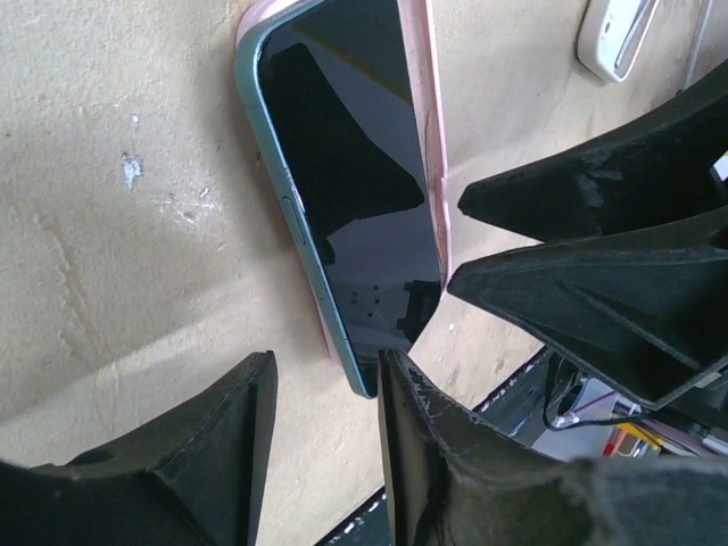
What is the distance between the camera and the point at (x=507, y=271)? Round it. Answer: around 0.16 metres
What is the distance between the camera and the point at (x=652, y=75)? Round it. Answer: around 0.39 metres
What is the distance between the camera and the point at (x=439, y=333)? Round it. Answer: around 0.29 metres
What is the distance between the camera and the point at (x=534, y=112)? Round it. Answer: around 0.27 metres
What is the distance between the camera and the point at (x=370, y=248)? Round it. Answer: around 0.18 metres
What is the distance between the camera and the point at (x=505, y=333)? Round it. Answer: around 0.36 metres
